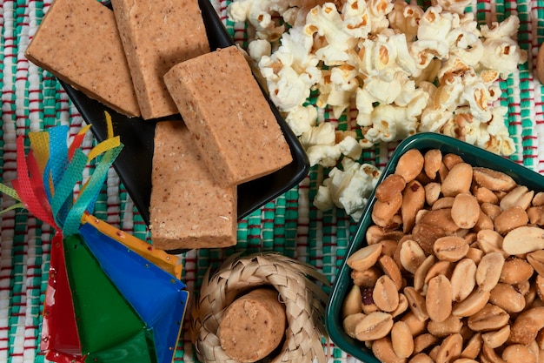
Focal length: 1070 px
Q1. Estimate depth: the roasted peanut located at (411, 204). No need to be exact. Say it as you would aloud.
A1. thirty-five centimetres

